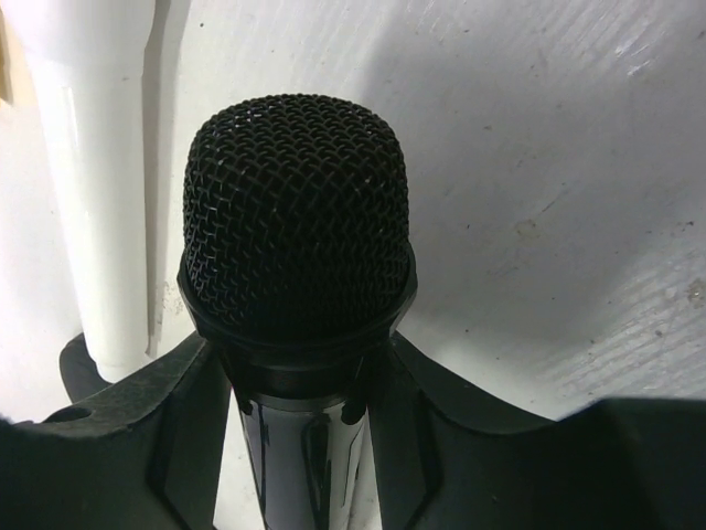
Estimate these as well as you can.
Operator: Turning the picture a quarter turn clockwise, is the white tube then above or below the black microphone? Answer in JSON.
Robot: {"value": "above"}
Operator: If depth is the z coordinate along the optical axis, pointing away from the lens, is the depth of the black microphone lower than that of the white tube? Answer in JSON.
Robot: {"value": "yes"}
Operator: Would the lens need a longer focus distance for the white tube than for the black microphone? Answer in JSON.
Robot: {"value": "yes"}
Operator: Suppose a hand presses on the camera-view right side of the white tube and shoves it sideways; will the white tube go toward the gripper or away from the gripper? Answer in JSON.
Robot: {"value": "away from the gripper"}
